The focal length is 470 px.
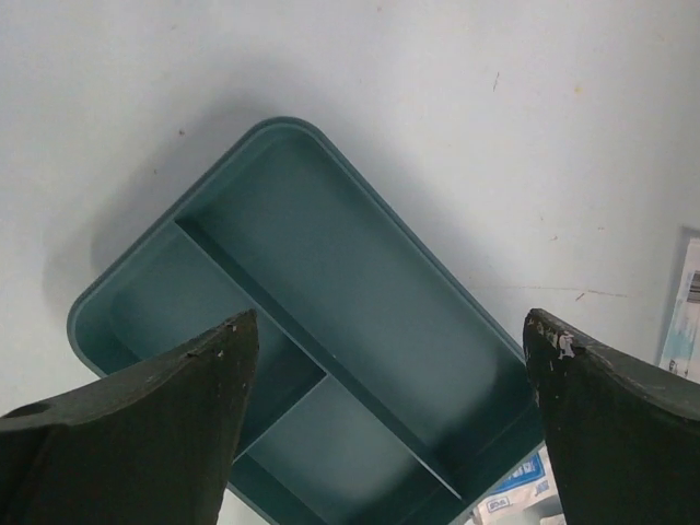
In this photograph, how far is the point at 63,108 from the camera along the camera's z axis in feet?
0.790

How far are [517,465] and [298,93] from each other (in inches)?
8.75

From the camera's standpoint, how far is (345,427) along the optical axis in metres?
0.266

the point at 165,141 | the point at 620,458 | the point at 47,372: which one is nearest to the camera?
the point at 620,458

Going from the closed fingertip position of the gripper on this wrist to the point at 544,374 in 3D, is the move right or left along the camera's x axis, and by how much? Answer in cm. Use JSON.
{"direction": "right", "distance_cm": 4.1}

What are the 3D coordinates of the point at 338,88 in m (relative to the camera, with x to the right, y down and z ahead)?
(-0.005, -0.088, 0.238)

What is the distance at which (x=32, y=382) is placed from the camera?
0.265m

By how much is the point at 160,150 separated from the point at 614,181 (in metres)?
0.239

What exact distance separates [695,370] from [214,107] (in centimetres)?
30.9

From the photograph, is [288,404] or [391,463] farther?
[391,463]

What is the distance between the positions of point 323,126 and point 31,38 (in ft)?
0.464

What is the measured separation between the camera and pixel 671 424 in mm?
66

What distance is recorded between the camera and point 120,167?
24.5 centimetres

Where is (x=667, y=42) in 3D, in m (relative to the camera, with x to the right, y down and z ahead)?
(0.168, -0.117, 0.232)

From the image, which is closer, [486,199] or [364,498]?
[486,199]

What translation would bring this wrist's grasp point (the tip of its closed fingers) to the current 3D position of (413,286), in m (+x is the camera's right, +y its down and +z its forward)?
(0.022, -0.007, 0.104)

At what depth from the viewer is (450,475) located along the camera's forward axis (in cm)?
26.2

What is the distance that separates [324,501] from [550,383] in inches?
7.85

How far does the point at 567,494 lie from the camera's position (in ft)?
0.359

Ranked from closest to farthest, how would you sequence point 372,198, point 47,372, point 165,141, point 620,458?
point 620,458
point 372,198
point 165,141
point 47,372

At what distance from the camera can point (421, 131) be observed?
0.241 metres

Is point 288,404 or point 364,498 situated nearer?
point 288,404

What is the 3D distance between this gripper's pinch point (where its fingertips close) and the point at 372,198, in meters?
0.088

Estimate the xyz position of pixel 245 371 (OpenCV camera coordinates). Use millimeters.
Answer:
(-30, 32, 140)

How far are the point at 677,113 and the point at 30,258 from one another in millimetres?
349

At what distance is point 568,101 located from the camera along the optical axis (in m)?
0.238

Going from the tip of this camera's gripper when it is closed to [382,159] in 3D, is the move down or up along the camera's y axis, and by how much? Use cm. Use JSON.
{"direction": "up", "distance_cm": 7.3}
